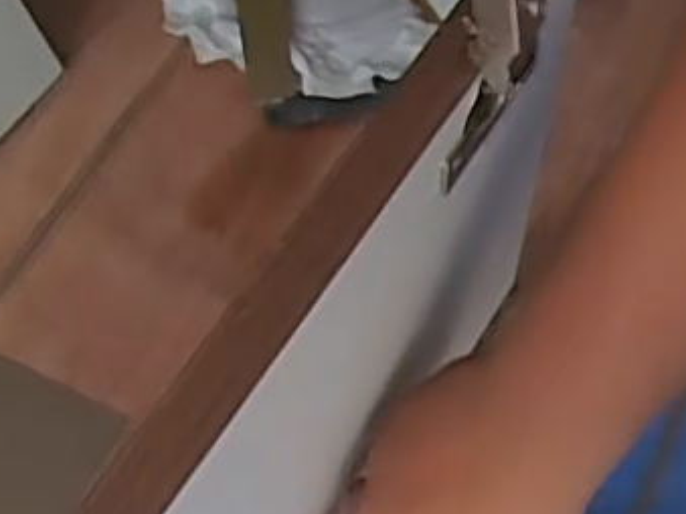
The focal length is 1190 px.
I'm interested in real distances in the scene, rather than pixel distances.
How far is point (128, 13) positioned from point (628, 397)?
467mm

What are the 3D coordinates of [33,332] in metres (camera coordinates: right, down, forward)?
(-0.172, 0.042, 0.678)

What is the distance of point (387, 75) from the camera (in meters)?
0.733

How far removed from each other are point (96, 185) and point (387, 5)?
0.216 metres

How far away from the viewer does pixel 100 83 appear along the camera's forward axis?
74.1cm

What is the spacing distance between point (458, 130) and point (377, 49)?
0.354 m

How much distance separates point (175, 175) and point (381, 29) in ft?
0.521

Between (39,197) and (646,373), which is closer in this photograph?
(646,373)

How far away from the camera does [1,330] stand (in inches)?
26.63

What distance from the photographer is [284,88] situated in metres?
0.726

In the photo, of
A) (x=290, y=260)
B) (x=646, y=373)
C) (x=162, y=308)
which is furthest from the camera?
(x=162, y=308)

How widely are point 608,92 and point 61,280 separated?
0.346 m

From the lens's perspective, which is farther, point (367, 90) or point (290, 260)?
point (367, 90)

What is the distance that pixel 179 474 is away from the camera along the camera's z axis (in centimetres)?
32.3

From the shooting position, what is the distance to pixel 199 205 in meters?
0.712

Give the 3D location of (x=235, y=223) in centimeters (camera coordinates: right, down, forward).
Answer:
(-6.3, -2.0, 71.3)

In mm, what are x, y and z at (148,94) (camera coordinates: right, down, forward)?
(-120, -101, 741)

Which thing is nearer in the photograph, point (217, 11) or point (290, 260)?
point (290, 260)

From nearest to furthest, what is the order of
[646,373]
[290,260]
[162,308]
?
[290,260]
[646,373]
[162,308]

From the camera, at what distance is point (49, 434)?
682mm

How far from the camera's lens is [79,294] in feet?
2.261

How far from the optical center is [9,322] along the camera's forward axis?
0.678 m

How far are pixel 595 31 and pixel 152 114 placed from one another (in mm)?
286
